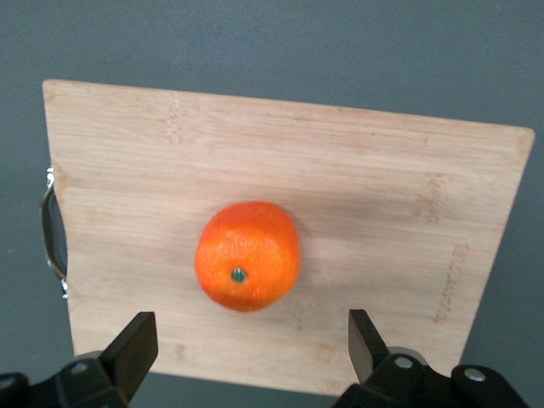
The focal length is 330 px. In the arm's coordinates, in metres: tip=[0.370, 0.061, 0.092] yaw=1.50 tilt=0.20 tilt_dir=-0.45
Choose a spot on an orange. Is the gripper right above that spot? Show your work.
Orange: at (248, 266)
Spot straight below the gripper: (261, 294)
Error right in the image ≈ -0.007 m
Error up in the image ≈ 0.019 m
Image right, in the arm's axes = (cos(yaw), sin(yaw)) = (cos(1.50), sin(1.50)) = (0.071, 0.997)
Image up, in the arm's axes = (-sin(yaw), cos(yaw)) = (-0.997, 0.071)
Move = error right × image right + error up × image up = -0.007 × (0.071, 0.997) + 0.019 × (-0.997, 0.071) = (-0.019, -0.006) m
Goal = tip + move = (0.370, 0.061) + (-0.019, -0.006) = (0.351, 0.055) m
Distance to move = √((-0.019)² + (-0.006)²) = 0.01992 m
Lined up (within 0.02 m)? 0.01992 < 0.02, so yes
